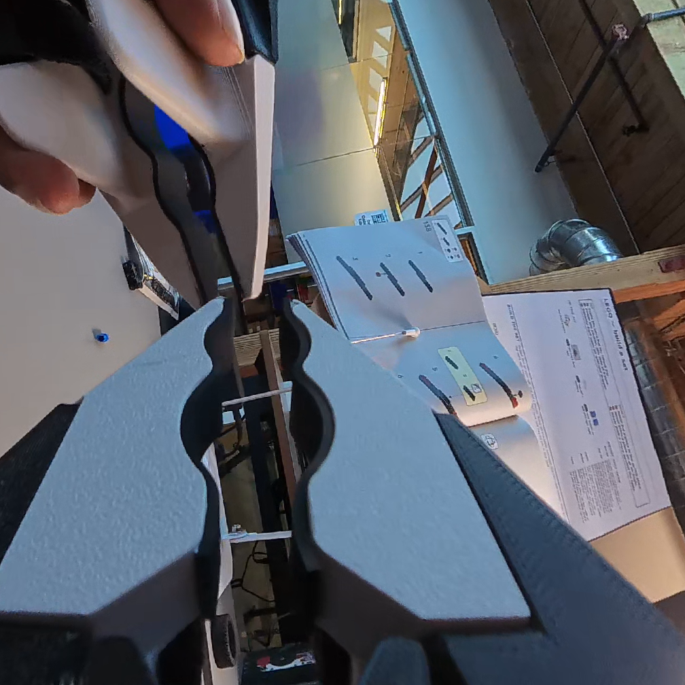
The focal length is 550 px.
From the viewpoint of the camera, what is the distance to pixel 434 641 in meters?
0.063

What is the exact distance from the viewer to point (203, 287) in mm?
155

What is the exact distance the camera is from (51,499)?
7.1cm

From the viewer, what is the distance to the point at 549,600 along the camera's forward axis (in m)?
0.069

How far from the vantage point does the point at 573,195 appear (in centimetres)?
465.7

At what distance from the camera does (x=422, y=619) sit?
6.5 centimetres

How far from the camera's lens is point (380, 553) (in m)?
0.071
